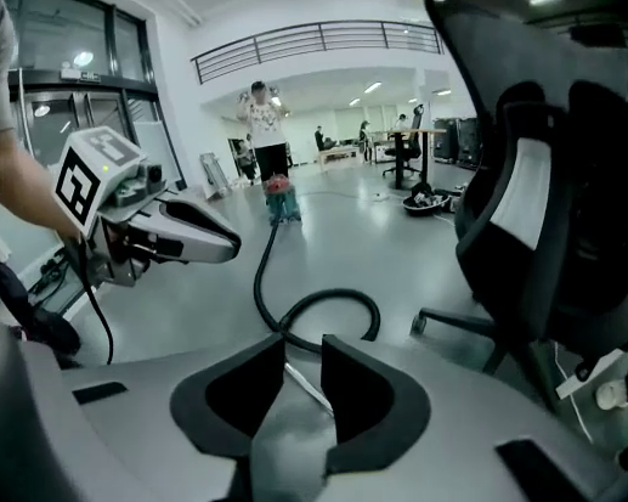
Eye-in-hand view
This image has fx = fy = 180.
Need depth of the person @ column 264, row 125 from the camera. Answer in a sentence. It's 1.97 m away.
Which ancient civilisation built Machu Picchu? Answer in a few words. The Inca civilisation
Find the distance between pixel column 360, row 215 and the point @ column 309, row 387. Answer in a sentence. I'd say 1.53 m.
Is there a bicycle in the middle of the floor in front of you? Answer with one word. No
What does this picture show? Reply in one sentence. It shows a wide-angle view from a gripper in a bright, open office, with a black hose on the floor, a person standing further back and an office chair on the right.
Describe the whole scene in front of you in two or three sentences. I see a spacious indoor area with a smooth grey floor, white walls and a railed balcony above. A black hose loops across the floor to a machine with a red top, and a person in a light patterned top and dark trousers stands behind it. A second gripper with a black-and-white marker cube is on the left, a black office chair is on the right, and more people and desks are in the background.
